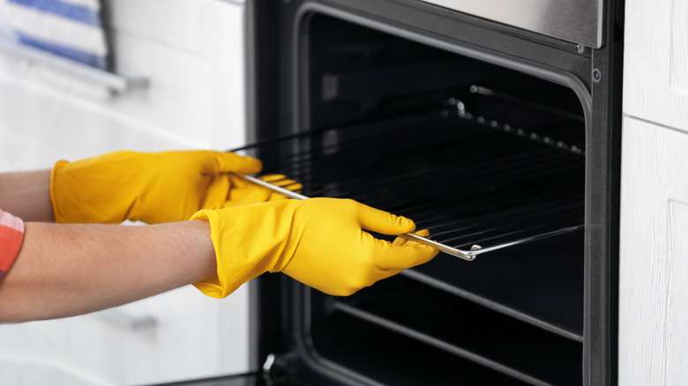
how wide the yellow rubber glove at (308, 244) is?
(1) 0.3 feet
(2) 0.5 feet
-> (1)
Give me the depth of the yellow rubber glove at (308, 244).
(1) 4.8 feet
(2) 11.7 feet
(3) 7.5 feet
(4) 18.3 feet
-> (1)
